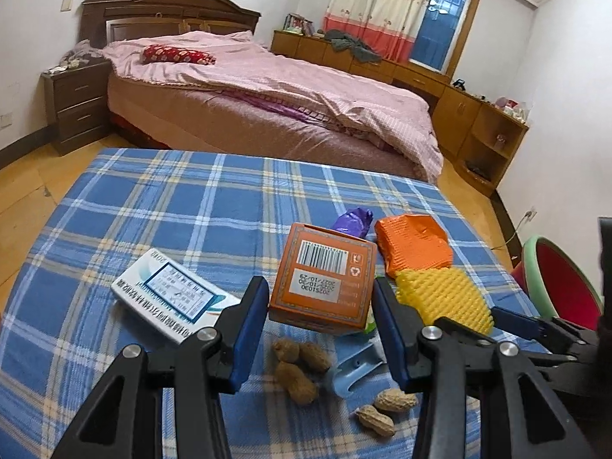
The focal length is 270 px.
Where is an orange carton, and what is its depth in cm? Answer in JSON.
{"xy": [324, 280], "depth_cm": 11.3}
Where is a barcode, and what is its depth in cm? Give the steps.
Location: (315, 255)
Edges: (298, 251), (346, 263)
Size in the image = sqrt((346 - 298)^2 + (263 - 251)^2) = 49 px
Physical size: about 2.2 cm
Depth = focal length * physical size / size in the image = 270 * 2.2 / 49 = 12.1 cm
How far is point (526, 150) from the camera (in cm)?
174.5
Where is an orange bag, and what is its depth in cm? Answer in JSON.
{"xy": [411, 241], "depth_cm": 26.8}
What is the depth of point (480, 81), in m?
2.646
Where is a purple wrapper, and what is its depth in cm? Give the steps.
Location: (356, 222)
Edges: (340, 216), (369, 226)
Size in the image = sqrt((369 - 340)^2 + (226 - 216)^2) = 31 px
Physical size: about 3.2 cm
Depth = focal length * physical size / size in the image = 270 * 3.2 / 31 = 27.9 cm
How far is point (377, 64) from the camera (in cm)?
275.2
